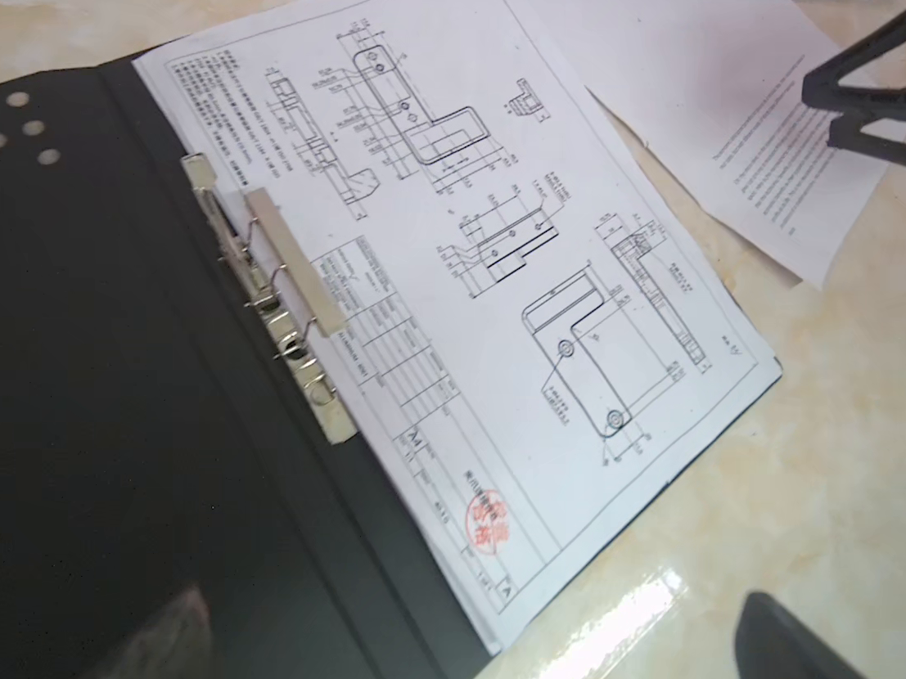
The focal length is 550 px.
Question: When laying out callouts, which side of the metal clip at (288, 280), left or right, is farther from the gripper?
A. right
B. left
Answer: B

Question: Would an arrow drawn from the gripper pointing toward the metal clip at (288, 280) aim to the right or left?
A. right
B. left
Answer: B

